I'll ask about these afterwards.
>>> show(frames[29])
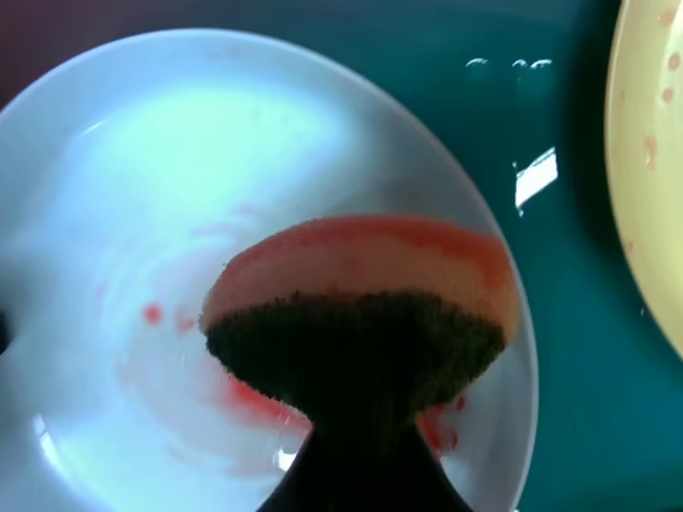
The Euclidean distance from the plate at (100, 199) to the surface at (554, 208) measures 14.2 centimetres.
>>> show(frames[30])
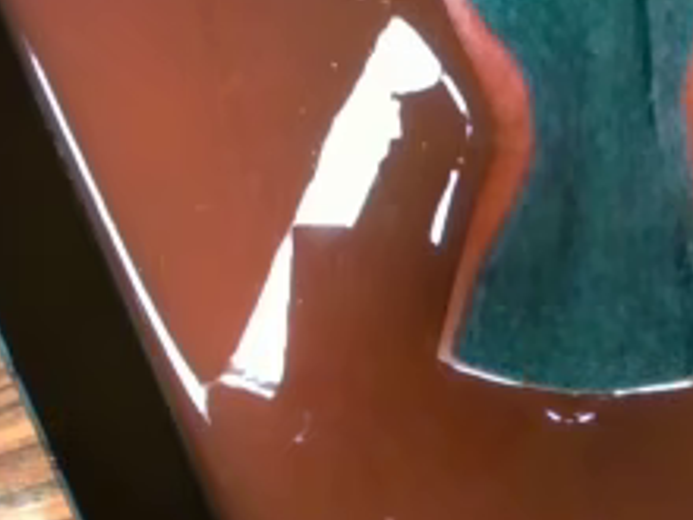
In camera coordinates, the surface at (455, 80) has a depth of 19.0 centimetres.
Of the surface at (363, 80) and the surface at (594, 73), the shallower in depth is the surface at (594, 73).
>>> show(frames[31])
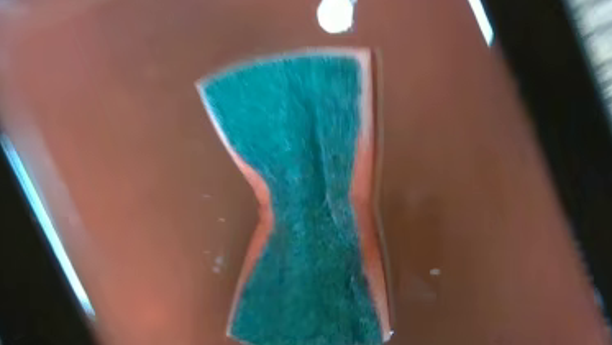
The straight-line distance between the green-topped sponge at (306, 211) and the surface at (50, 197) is 10.1 centimetres.
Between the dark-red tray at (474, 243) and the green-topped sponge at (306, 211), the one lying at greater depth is the dark-red tray.
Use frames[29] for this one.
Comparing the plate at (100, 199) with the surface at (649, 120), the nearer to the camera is the surface at (649, 120).
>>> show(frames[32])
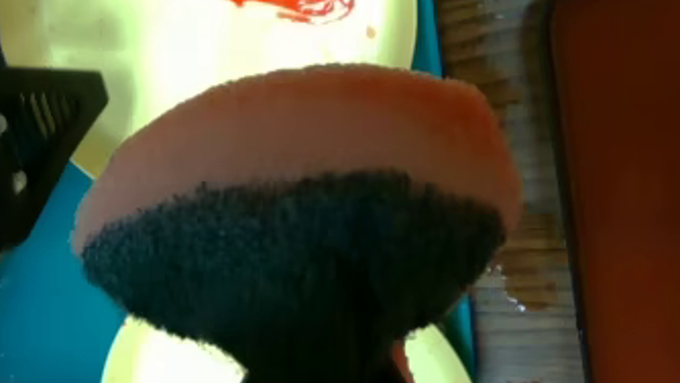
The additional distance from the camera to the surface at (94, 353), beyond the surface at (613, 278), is 5.8 centimetres.
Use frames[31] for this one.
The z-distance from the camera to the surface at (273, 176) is 15.9 centimetres.
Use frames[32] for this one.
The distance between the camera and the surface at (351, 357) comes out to 6.9 centimetres.
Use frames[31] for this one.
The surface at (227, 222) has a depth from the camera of 18.8 centimetres.
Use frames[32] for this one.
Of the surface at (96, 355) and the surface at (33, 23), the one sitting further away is the surface at (96, 355).
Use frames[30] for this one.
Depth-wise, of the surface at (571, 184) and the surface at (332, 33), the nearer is the surface at (571, 184).
